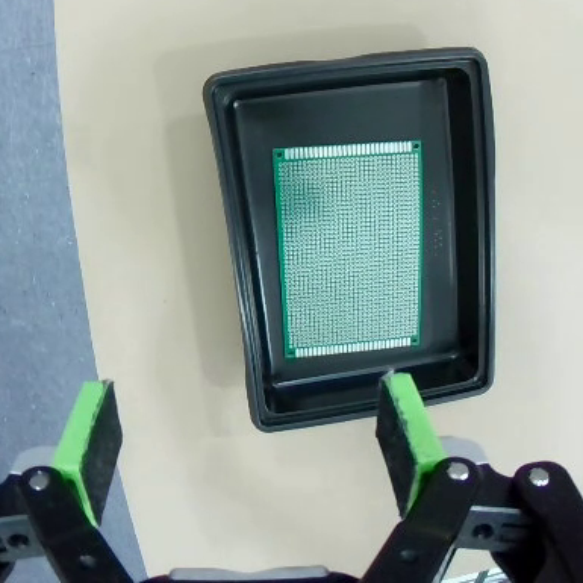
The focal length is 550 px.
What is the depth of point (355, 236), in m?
0.289
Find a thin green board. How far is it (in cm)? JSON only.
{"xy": [347, 197], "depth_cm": 28.4}
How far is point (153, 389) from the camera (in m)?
0.313
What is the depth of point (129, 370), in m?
0.310
